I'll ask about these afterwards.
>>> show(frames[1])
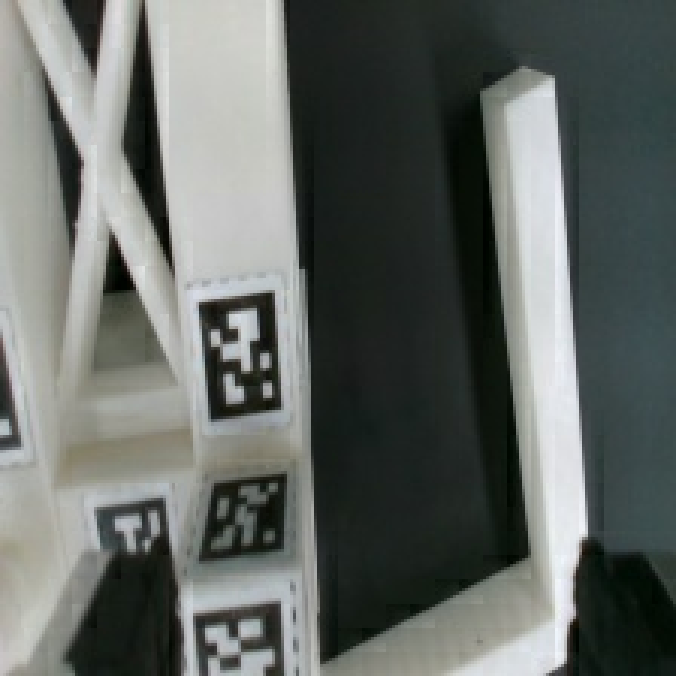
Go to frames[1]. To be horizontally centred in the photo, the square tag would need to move right.
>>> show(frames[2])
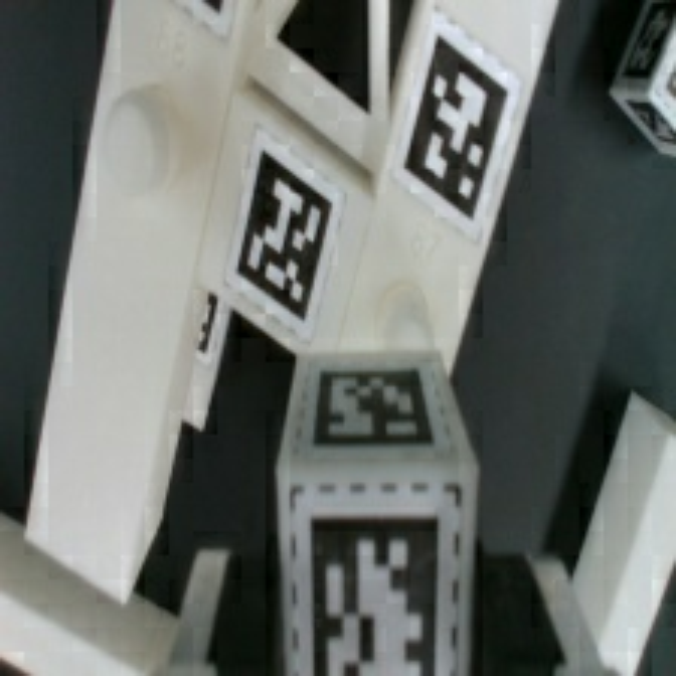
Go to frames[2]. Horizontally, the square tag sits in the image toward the right.
